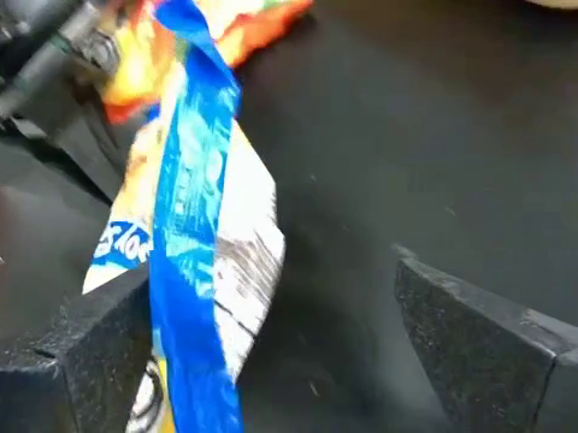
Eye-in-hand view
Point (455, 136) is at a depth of 14.4 centimeters.
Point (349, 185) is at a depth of 15.3 centimeters.
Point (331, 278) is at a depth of 14.3 centimeters.
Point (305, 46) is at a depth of 18.6 centimeters.
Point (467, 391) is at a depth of 8.2 centimeters.
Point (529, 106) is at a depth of 13.8 centimeters.
